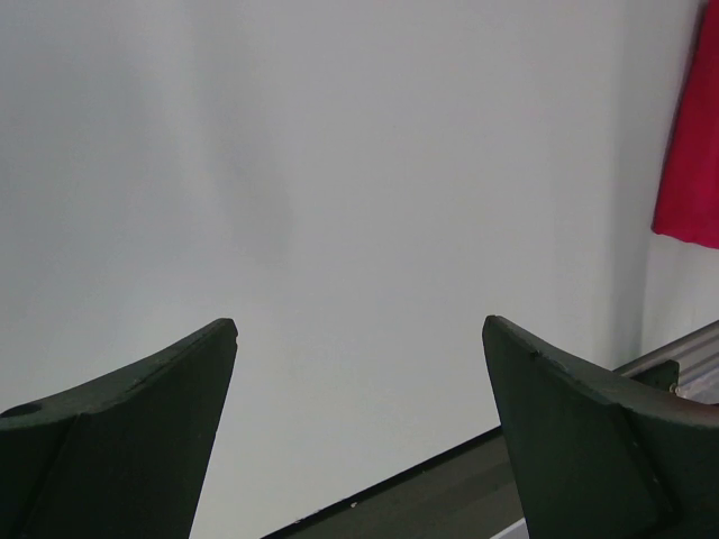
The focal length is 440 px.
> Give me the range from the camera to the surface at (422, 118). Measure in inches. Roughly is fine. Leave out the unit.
13
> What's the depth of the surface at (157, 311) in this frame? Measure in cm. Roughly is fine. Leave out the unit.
28
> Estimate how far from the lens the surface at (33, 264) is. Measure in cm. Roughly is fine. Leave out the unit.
24
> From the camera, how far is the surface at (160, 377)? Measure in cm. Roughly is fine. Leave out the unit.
9
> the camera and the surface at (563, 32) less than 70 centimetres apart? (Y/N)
Y
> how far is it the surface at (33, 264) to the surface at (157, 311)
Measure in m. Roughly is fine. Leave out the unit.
0.07
